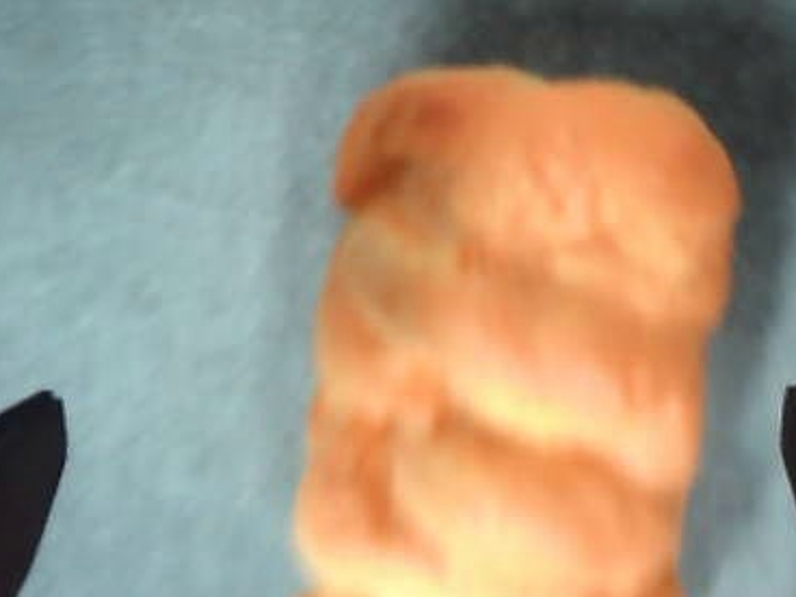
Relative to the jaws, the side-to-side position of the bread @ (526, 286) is 0.5 inches right.
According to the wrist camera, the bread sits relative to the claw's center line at 0.7 inches up.
